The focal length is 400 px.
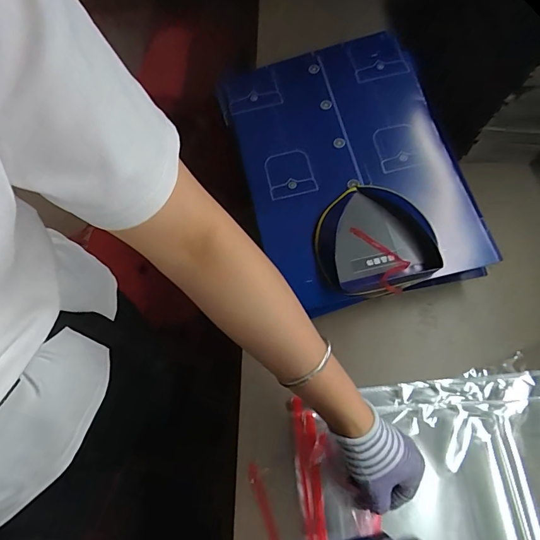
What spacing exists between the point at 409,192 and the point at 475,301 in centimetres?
18.0

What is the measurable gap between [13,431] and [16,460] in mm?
26

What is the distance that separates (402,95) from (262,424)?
0.499 m

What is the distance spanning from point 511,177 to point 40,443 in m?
0.718

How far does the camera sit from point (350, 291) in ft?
1.568

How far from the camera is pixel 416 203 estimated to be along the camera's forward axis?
1.676ft

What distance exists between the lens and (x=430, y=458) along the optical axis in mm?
466

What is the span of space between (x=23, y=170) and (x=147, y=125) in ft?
0.241

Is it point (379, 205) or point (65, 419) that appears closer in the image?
point (65, 419)

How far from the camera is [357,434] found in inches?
14.16

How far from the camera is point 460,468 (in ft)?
1.507

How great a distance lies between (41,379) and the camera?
313 millimetres

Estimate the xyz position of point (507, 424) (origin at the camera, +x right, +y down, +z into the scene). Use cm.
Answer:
(28.4, 18.4, 47.5)

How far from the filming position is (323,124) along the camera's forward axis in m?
0.581

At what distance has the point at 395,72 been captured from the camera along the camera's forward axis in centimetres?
59.7

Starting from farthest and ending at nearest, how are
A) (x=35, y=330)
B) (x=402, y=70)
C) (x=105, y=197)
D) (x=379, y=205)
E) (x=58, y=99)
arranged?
(x=402, y=70), (x=379, y=205), (x=35, y=330), (x=105, y=197), (x=58, y=99)

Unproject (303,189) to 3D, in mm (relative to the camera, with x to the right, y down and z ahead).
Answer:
(45, -110, 543)

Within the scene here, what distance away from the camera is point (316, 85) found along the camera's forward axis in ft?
1.981

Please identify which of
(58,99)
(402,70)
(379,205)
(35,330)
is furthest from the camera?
(402,70)

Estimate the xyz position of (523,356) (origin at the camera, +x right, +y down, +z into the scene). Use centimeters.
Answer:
(32.7, 11.1, 51.1)

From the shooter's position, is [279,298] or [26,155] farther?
[279,298]

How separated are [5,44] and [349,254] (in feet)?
1.333

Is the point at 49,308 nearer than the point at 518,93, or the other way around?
the point at 49,308
